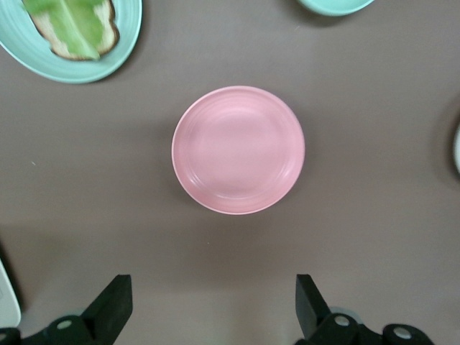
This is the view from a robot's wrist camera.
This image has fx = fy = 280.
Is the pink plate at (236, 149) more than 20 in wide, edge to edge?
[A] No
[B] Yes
A
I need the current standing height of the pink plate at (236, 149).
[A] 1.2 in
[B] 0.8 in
B
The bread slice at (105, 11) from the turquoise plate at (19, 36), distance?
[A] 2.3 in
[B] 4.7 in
B
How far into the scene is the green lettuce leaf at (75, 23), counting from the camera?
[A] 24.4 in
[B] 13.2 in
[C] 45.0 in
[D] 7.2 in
B
